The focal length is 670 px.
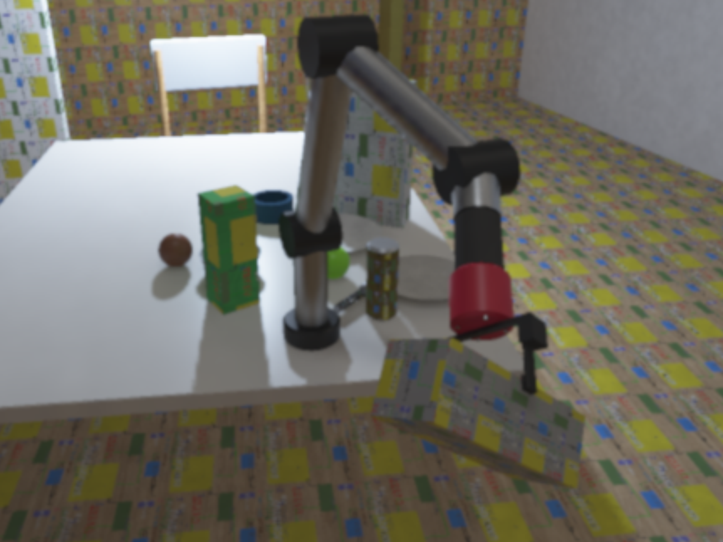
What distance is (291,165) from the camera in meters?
1.84

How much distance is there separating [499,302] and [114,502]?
1.25 metres

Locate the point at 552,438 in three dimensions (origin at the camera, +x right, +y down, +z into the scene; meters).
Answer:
(0.179, 0.157, 0.648)

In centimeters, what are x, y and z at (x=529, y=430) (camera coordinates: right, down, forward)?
(15.2, 14.4, 62.4)

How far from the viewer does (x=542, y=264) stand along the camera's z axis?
106.65 inches

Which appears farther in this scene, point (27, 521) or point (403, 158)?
point (27, 521)

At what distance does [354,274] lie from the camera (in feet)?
4.19

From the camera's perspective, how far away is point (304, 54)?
788 millimetres

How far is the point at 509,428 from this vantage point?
1.979 feet

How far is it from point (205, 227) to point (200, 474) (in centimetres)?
81.2

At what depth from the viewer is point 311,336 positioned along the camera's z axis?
1031 millimetres

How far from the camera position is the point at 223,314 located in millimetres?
1135

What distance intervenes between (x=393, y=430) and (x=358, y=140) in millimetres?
816

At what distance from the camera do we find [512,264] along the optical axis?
2704 millimetres

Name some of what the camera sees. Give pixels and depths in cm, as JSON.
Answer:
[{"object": "can", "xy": [381, 279], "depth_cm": 109.0}, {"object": "box", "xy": [230, 247], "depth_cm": 109.1}, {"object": "ball", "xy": [175, 249], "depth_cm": 124.9}]

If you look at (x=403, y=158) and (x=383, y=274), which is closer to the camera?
(x=383, y=274)

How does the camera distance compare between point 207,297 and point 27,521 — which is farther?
point 27,521

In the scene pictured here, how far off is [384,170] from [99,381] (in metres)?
0.73
